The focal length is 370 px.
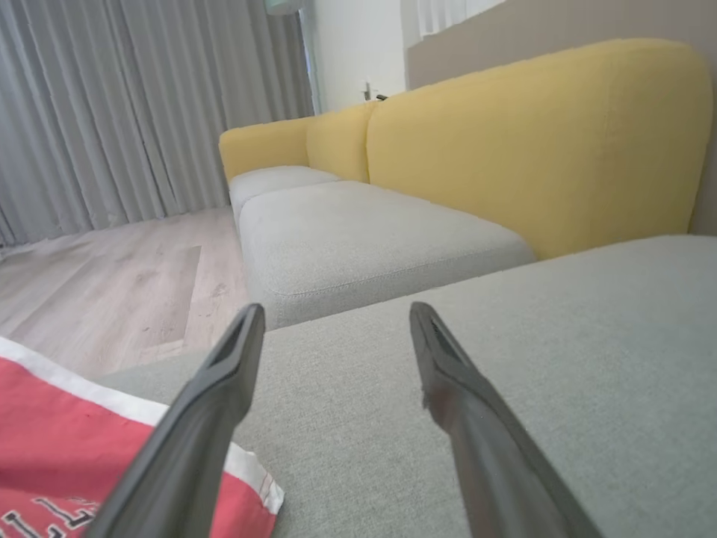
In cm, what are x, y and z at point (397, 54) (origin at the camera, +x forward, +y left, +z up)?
(181.2, -18.9, 104.1)

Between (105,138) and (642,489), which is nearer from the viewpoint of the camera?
(642,489)

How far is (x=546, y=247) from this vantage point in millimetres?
792

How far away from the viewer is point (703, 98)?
68.6 cm

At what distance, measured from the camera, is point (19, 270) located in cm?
212.5

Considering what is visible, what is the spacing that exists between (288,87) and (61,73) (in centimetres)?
181.5

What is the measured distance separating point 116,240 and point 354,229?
2485 millimetres

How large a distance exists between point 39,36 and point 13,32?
7.29 inches

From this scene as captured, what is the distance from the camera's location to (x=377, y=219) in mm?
879

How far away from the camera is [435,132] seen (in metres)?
1.110

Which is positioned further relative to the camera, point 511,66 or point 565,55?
point 511,66

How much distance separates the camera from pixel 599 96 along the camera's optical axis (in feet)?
2.150

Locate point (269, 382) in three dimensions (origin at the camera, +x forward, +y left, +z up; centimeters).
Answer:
(32.2, 8.1, -10.3)

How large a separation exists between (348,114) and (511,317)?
162.9 centimetres

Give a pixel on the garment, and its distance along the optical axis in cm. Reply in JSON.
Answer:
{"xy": [5, 449], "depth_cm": 14.3}

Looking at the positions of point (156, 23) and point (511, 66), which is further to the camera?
point (156, 23)

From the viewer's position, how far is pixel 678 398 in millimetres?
255

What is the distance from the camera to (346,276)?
2.123 feet
